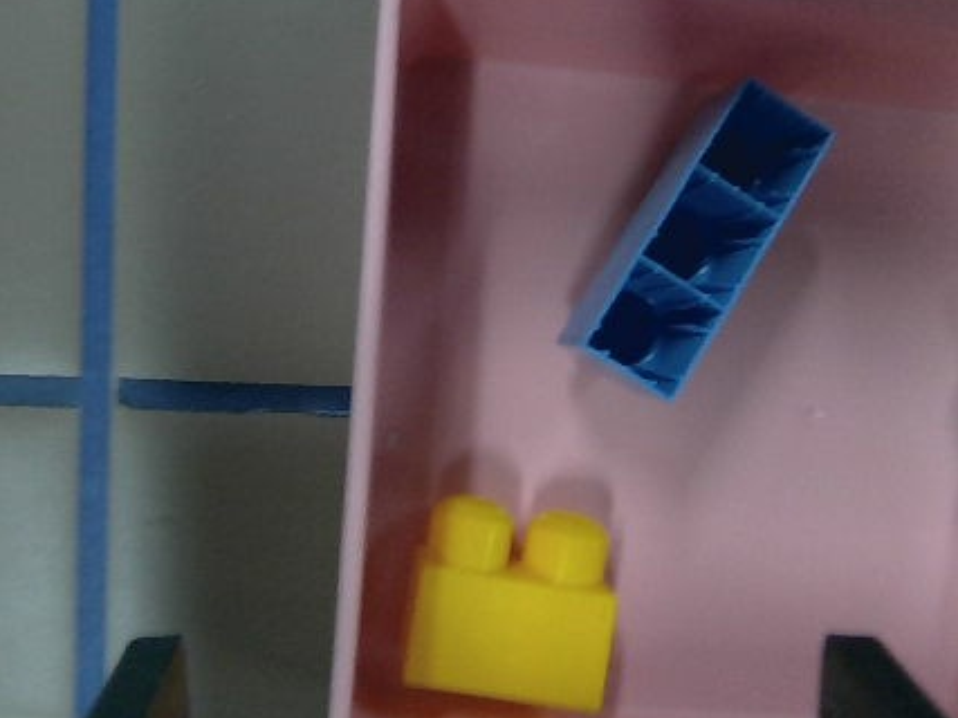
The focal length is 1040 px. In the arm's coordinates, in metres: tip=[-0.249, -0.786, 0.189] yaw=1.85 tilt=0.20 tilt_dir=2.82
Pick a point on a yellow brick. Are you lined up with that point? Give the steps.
Yellow brick: at (514, 609)
Where the gripper would land: (407, 481)
Offset right in the picture ≈ 0.031 m
Offset up in the picture ≈ -0.037 m
Picture right, in the arm's axes = (cos(yaw), sin(yaw)) = (cos(1.85), sin(1.85)) = (-0.276, 0.961)
Picture up, in the arm's axes = (-sin(yaw), cos(yaw)) = (-0.961, -0.276)
Move = offset right * picture right + offset up * picture up = 0.031 * (-0.276, 0.961) + (-0.037) * (-0.961, -0.276) = (0.027, 0.040) m
New position = tip + move = (-0.249, -0.786) + (0.027, 0.040) = (-0.222, -0.746) m
Distance to move = sqrt(0.027^2 + 0.040^2) = 0.048 m
Lined up (within 0.02 m)? 0.048 >= 0.02, so no
